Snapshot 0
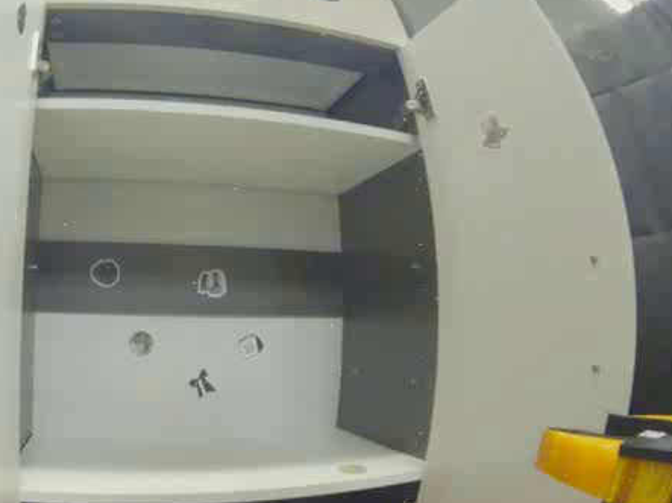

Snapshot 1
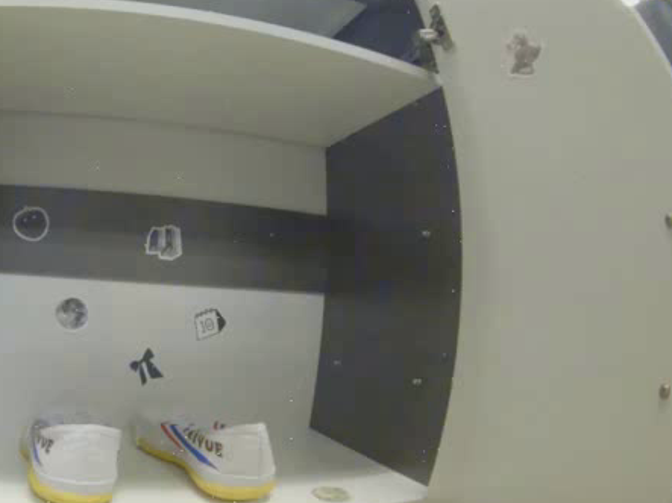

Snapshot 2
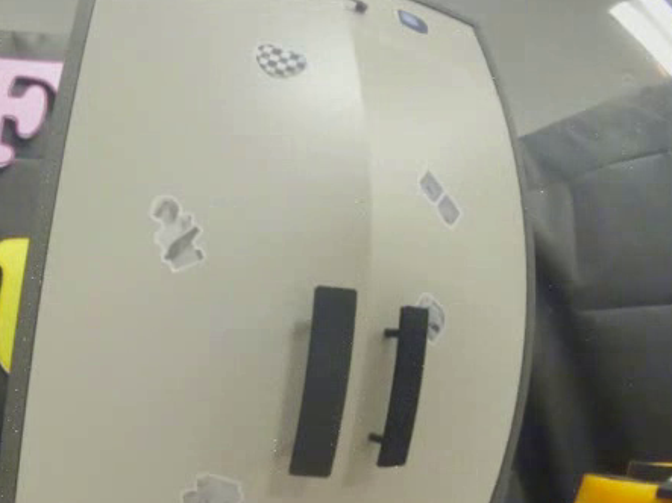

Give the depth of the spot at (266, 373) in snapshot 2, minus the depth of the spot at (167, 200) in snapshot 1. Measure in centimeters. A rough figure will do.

-22 centimeters.

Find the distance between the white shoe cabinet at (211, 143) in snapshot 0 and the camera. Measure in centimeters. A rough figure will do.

Around 56 centimeters.

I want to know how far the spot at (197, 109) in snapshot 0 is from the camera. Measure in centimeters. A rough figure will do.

Around 49 centimeters.

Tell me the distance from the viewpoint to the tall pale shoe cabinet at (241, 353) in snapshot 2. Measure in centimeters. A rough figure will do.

Around 38 centimeters.

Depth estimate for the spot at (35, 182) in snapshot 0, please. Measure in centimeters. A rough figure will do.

Around 52 centimeters.

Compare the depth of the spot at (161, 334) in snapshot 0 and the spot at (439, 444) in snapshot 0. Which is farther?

The spot at (161, 334) in snapshot 0.

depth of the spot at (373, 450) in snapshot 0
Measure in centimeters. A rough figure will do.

Around 58 centimeters.

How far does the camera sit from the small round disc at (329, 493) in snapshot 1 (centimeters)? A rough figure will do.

Around 44 centimeters.

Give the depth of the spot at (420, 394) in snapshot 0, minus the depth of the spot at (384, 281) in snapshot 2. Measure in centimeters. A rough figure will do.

10 centimeters.

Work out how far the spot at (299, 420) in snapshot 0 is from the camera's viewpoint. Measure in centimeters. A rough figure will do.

Around 70 centimeters.

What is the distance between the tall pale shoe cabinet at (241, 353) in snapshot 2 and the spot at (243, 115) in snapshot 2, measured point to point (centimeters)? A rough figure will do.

Around 24 centimeters.

